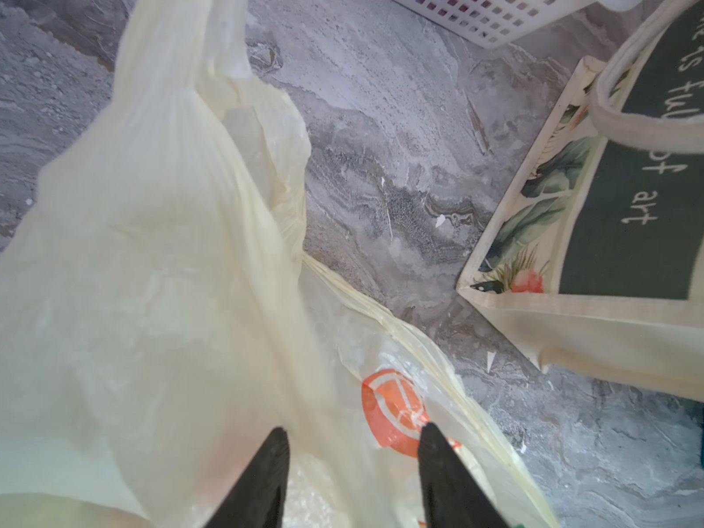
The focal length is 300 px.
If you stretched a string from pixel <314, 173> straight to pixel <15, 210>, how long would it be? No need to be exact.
0.18 m

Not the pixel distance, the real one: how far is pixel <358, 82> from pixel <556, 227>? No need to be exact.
0.18 m

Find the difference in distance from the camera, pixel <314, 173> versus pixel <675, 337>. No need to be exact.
0.08 m

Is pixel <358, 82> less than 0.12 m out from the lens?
no

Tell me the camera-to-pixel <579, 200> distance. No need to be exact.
0.21 m

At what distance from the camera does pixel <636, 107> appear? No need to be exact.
0.19 m

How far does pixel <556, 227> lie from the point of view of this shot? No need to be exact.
0.21 m

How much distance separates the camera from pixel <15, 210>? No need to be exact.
0.17 m

